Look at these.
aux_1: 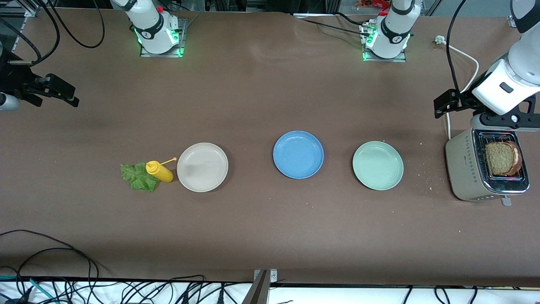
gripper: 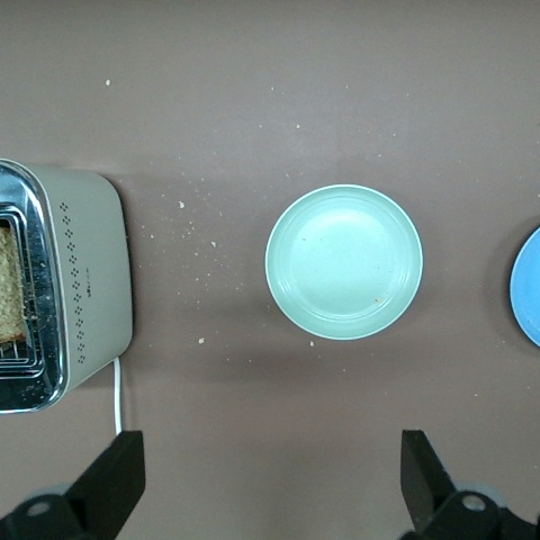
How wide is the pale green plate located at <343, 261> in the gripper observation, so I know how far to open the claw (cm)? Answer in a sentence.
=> Side to side, the width of the pale green plate located at <343, 261> in the gripper observation is about 19.8 centimeters.
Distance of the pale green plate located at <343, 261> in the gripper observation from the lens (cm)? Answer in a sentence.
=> The camera's distance to the pale green plate located at <343, 261> in the gripper observation comes out to 56.9 centimeters.
